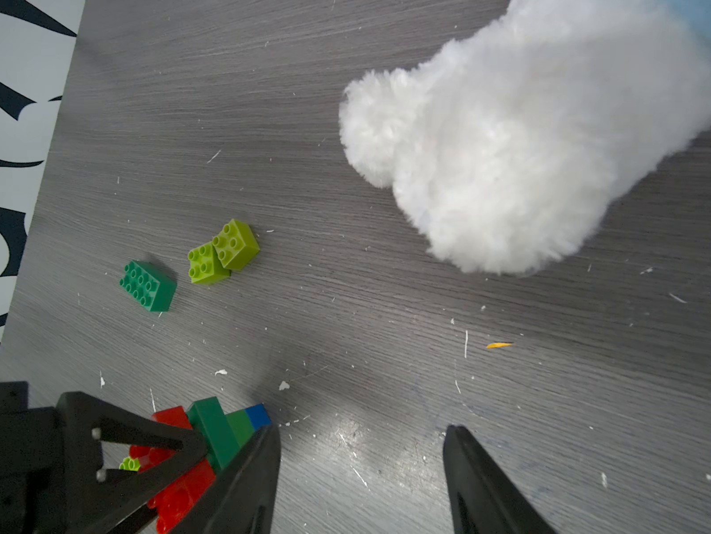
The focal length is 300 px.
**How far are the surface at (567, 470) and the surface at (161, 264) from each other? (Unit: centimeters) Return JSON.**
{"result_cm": 41}

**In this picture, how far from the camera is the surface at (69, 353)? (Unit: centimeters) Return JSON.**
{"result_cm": 43}

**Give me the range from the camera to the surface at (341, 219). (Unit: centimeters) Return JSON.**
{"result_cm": 25}

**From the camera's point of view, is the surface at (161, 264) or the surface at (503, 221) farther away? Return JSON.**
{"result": "surface at (161, 264)"}

